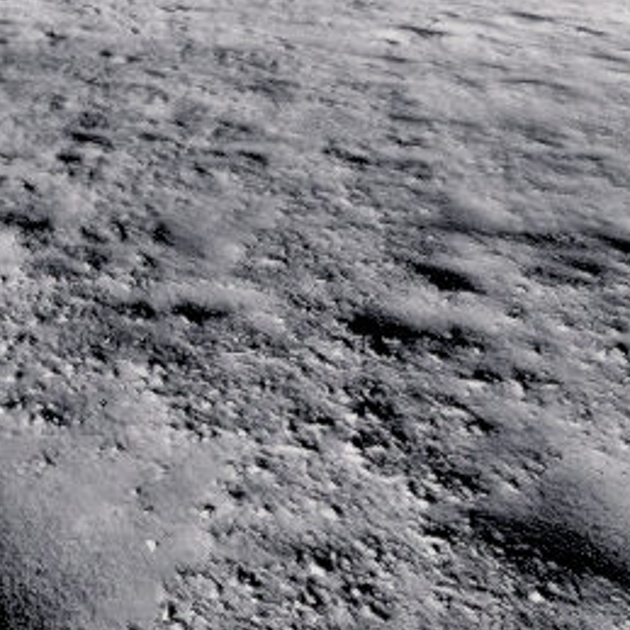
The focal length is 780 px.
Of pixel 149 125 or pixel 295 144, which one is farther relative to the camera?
pixel 149 125

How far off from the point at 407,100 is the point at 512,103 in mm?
1587

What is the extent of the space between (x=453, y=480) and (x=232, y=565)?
1.24 metres

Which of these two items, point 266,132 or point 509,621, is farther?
point 266,132

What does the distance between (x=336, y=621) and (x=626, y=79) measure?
476 inches

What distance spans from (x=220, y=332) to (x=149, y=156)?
448cm

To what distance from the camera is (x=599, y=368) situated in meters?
5.08

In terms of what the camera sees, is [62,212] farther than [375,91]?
No

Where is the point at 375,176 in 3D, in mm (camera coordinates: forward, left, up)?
(8641, -694, 1583)

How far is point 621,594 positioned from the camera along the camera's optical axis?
135 inches

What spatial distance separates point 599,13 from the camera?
1813 cm

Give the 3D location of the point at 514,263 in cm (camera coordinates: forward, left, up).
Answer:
(655, -170, 45)

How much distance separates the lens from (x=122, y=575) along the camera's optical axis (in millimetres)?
3529

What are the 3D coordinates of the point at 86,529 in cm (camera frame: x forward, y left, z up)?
(378, 108, -100)

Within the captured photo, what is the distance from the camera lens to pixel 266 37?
1662 centimetres

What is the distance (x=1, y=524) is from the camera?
3.81 m

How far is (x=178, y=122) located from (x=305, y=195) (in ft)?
11.5

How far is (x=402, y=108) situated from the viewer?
11.4 metres

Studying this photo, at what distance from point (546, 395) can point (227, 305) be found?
94.2 inches

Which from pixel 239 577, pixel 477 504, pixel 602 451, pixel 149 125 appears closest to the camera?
pixel 239 577

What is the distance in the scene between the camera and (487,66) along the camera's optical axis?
13816 mm

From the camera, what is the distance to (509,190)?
820cm

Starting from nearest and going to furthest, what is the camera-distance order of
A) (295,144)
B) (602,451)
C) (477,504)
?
(477,504) → (602,451) → (295,144)
